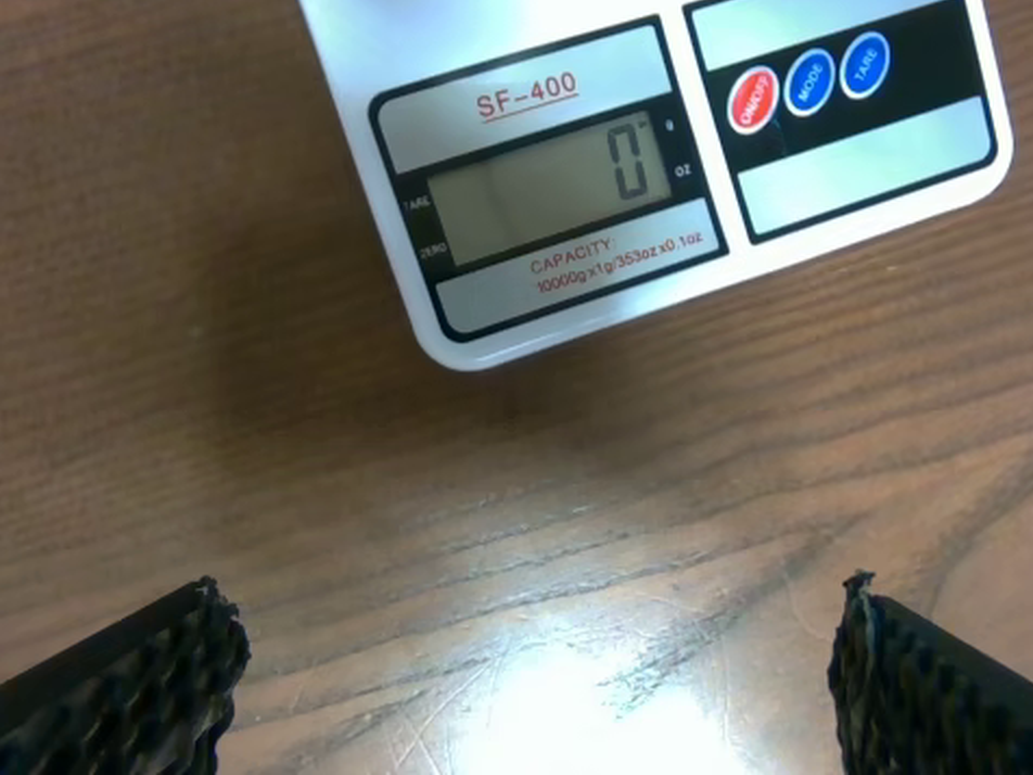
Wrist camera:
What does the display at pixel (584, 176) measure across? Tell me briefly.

Approximately 2.0 cm.

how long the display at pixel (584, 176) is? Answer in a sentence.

My estimate is 5.1 cm.

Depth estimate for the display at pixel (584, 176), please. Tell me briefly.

15.6 cm from the camera.

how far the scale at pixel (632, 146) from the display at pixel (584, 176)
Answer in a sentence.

My estimate is 1.3 cm.

